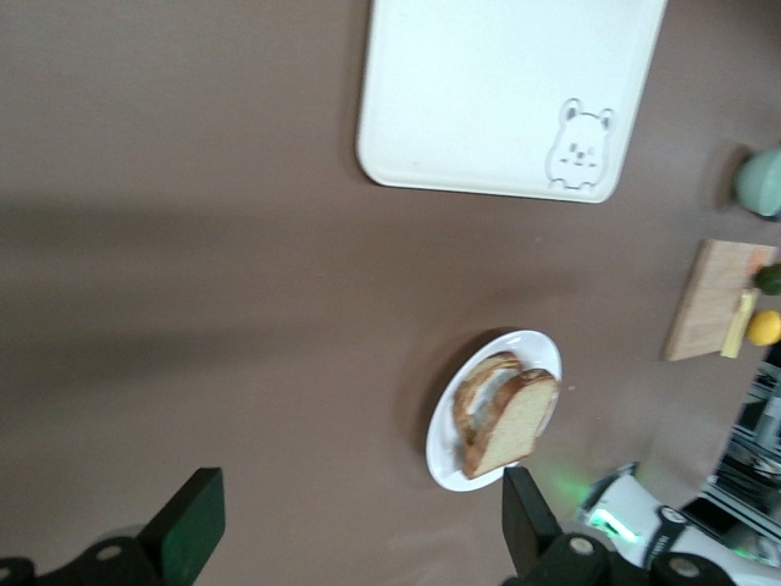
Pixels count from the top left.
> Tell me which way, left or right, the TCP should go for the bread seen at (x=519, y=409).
Right.
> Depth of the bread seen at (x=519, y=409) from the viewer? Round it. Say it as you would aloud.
Fifty-four centimetres.
